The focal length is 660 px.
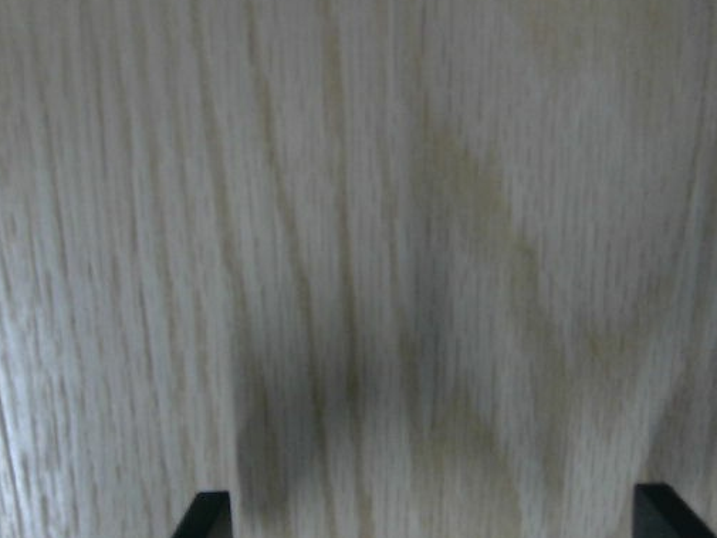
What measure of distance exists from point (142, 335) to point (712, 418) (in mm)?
140

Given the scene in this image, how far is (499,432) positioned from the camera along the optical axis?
0.162m

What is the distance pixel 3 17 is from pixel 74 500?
0.115 m

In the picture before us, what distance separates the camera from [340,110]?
0.149m

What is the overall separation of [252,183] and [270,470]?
0.231ft

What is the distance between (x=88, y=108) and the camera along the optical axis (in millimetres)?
150

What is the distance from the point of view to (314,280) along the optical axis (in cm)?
15.6

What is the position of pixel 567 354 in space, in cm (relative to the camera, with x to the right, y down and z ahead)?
(5.0, 2.1, 15.8)

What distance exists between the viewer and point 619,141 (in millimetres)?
149

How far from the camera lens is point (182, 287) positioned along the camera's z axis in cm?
15.6

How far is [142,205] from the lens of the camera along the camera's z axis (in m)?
0.153

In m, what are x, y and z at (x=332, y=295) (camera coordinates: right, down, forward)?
(-0.006, 0.006, 0.156)

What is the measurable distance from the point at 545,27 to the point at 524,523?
120 millimetres

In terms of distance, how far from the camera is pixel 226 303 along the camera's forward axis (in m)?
0.157

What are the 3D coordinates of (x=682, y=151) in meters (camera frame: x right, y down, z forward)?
(0.075, -0.027, 0.150)

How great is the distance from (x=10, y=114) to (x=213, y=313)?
6.4 cm

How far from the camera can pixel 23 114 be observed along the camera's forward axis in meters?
0.150
